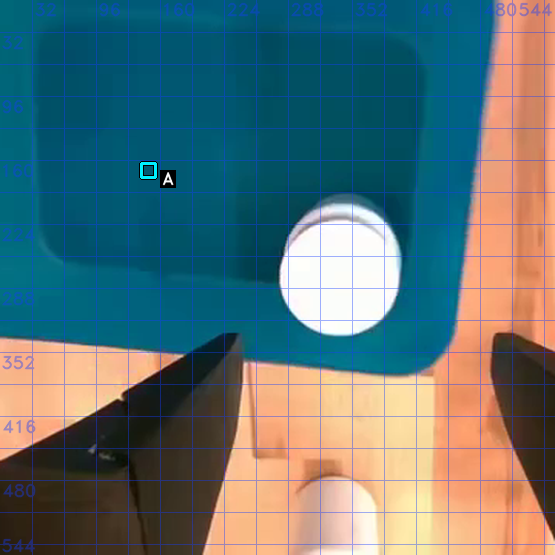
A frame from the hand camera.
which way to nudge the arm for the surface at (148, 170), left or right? left
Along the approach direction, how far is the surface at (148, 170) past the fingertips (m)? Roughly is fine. roughly 0.12 m
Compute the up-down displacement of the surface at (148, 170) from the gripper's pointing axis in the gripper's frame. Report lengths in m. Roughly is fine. 0.02 m up
